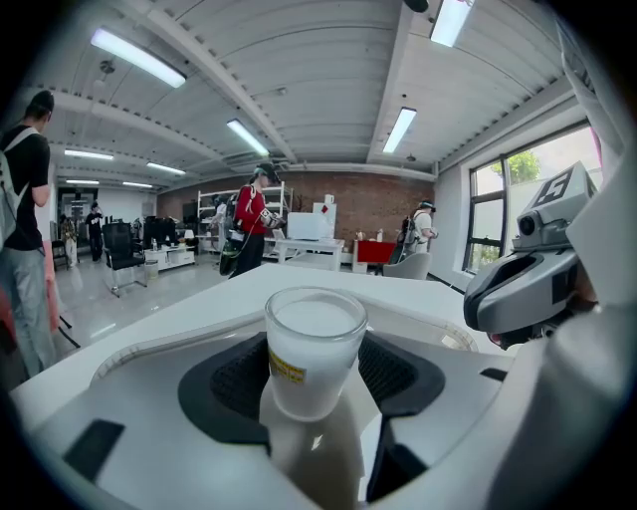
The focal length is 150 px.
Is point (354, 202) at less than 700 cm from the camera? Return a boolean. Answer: true
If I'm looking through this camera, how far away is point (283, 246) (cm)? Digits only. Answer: 135.9
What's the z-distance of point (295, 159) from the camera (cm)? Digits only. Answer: 358.9
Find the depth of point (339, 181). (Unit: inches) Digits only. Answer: 148.7
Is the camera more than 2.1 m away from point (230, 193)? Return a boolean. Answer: true
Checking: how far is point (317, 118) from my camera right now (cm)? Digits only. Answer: 211.0
